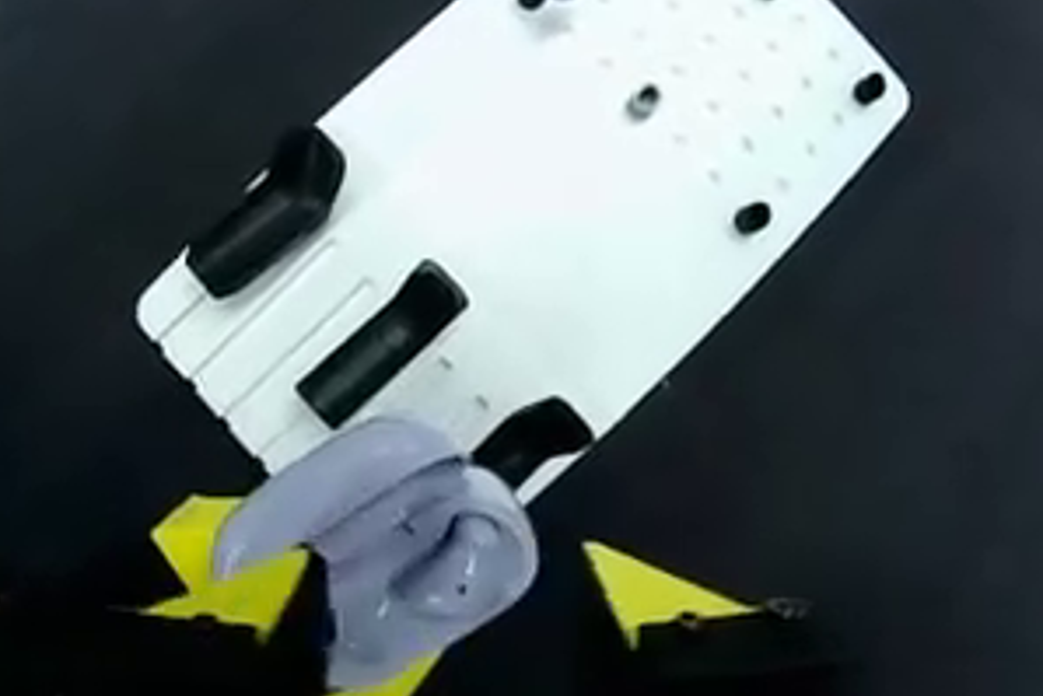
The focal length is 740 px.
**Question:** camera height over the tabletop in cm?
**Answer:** approx. 27.1 centimetres

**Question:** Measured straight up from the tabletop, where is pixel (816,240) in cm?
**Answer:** approx. 0.0 centimetres

